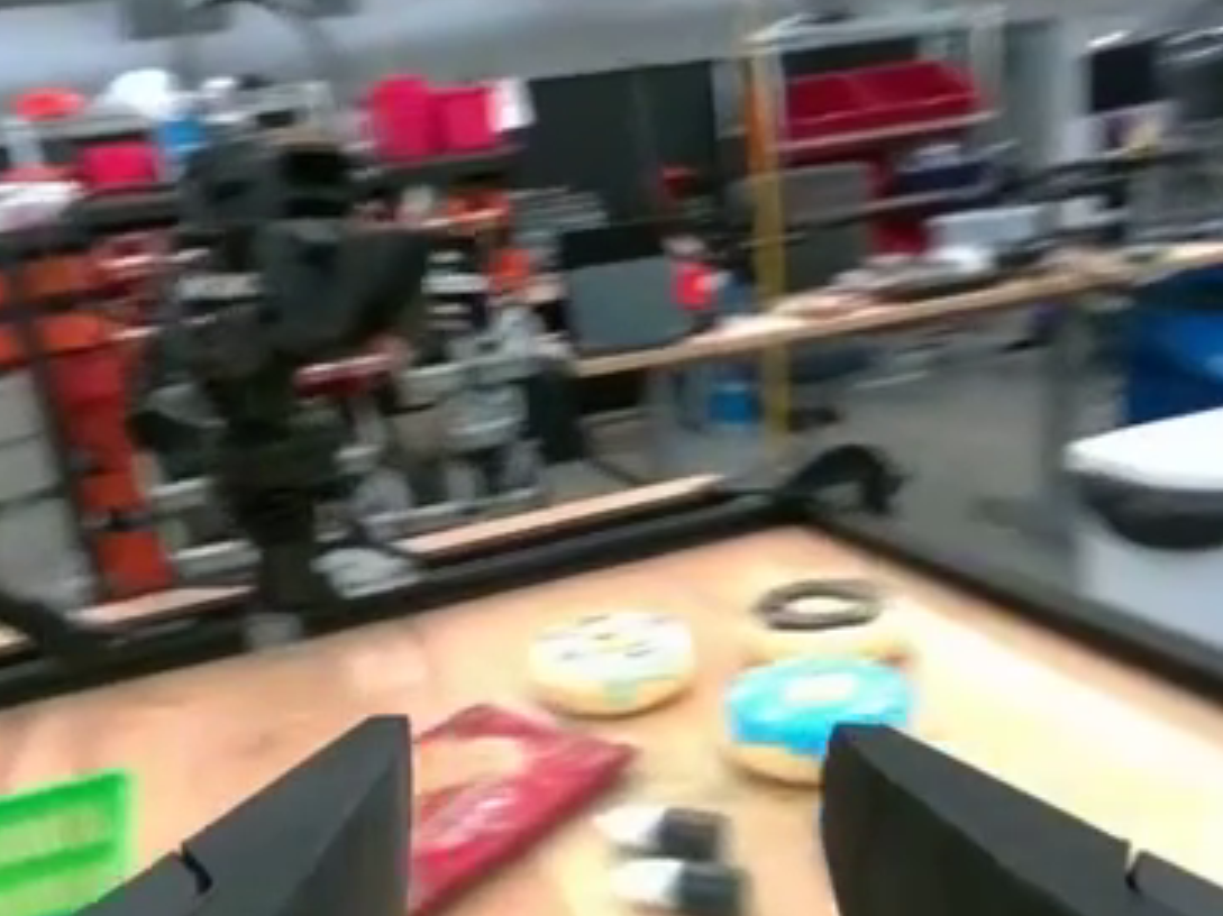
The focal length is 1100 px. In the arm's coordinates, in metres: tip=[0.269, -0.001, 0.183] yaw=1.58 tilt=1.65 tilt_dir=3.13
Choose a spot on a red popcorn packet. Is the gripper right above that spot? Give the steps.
Red popcorn packet: pixel (513, 769)
Going straight down, the gripper lands: below the image
Error right in the image ≈ -0.037 m
Error up in the image ≈ 0.347 m
Image right, in the arm's axes = (cos(yaw), sin(yaw)) = (cos(1.58), sin(1.58)) = (-0.009, 1.000)
Image up, in the arm's axes = (-sin(yaw), cos(yaw)) = (-1.000, -0.009)
Move = error right · image right + error up · image up = -0.037 · (-0.009, 1.000) + 0.347 · (-1.000, -0.009) = (-0.347, -0.040) m
Goal = tip + move = (0.269, -0.001) + (-0.347, -0.040) = (-0.078, -0.041) m
Length of the move = √((-0.347)² + (-0.040)²) = 0.349 m
Lined up (within 0.02 m)? 0.349 ≥ 0.02, so no
